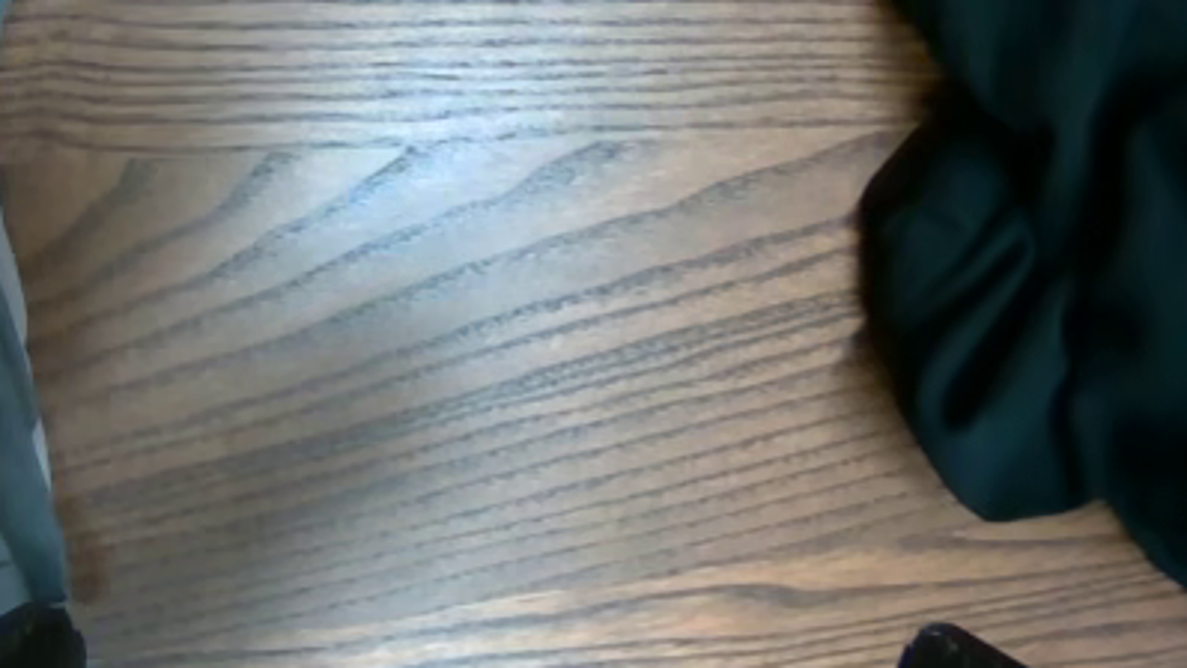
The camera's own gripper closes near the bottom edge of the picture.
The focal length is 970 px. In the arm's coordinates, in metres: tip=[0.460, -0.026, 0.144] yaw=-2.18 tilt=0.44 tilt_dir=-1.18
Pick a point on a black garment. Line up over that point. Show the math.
Black garment: pixel (1158, 198)
Going straight down, the gripper lands at: (343, 395)
Error right in the picture: about 0.192 m
Error up in the picture: about 0.050 m
Picture right, in the arm's axes = (cos(yaw), sin(yaw)) = (cos(-2.18), sin(-2.18)) = (-0.572, -0.820)
Picture up, in the arm's axes = (-sin(yaw), cos(yaw)) = (0.820, -0.572)
Move = error right * picture right + error up * picture up = 0.192 * (-0.572, -0.820) + 0.050 * (0.820, -0.572) = (-0.069, -0.186) m
New position = tip + move = (0.460, -0.026) + (-0.069, -0.186) = (0.391, -0.212) m
Distance to move = sqrt((-0.069)^2 + (-0.186)^2) = 0.198 m
Already lined up (within 0.02 m)? 0.198 >= 0.02, so no
